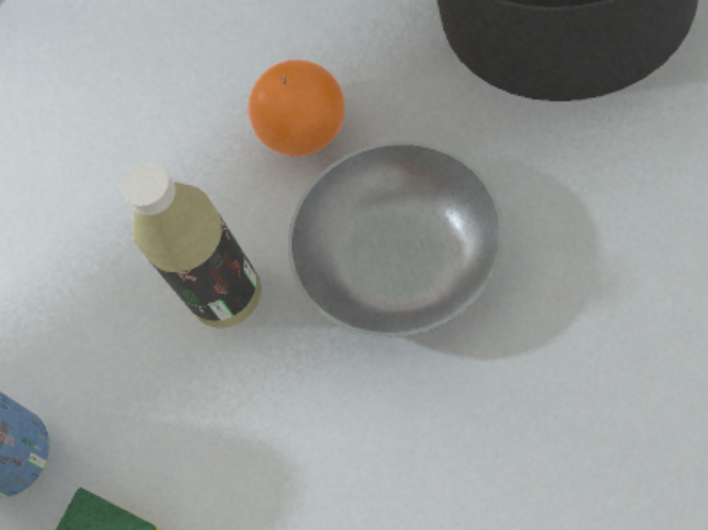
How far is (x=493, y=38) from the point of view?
75.6 cm

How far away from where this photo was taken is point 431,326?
705mm

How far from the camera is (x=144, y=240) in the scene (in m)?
0.664

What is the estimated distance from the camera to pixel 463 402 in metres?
0.724

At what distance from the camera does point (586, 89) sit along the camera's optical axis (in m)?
0.789

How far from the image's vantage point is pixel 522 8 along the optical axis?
0.706 meters

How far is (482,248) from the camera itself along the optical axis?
746mm

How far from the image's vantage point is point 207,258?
2.245 ft

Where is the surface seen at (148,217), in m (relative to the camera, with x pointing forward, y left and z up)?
(0.646, 0.126, 0.029)

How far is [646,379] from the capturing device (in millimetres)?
710
